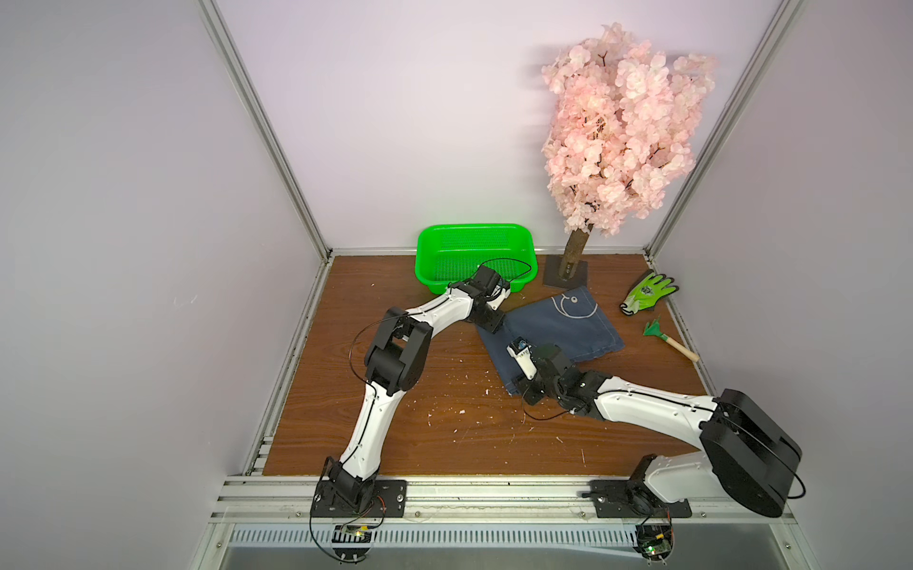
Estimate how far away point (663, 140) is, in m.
0.78
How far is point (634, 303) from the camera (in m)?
1.06
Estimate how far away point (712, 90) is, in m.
0.74
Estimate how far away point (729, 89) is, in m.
0.85
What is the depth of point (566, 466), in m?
0.80
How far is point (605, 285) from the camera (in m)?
1.13
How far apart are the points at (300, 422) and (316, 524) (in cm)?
23.6
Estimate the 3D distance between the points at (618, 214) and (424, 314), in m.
0.56
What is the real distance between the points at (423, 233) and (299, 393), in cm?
60.7
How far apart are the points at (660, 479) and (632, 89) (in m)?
0.68
